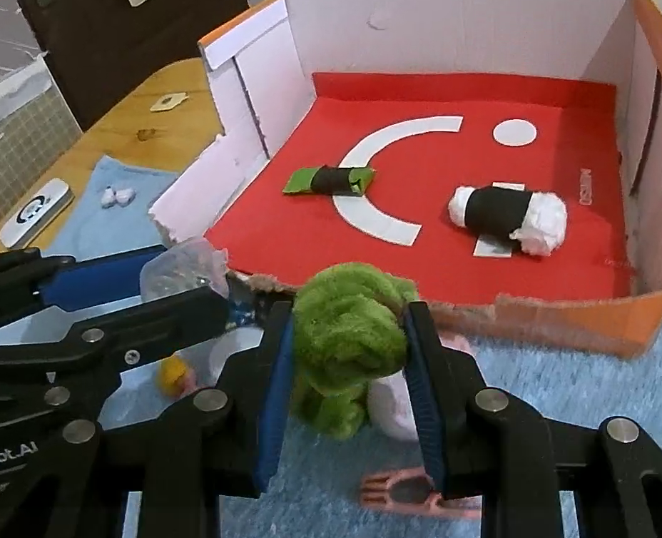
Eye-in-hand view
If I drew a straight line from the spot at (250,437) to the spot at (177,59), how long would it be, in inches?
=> 56.1 inches.
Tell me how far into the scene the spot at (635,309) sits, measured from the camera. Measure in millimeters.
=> 134 millimeters.
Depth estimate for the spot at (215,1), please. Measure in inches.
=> 50.3 inches.
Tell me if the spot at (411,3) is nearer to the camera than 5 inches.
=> No.
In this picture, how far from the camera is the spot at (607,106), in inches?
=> 10.2 inches.
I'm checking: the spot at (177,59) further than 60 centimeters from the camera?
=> Yes.
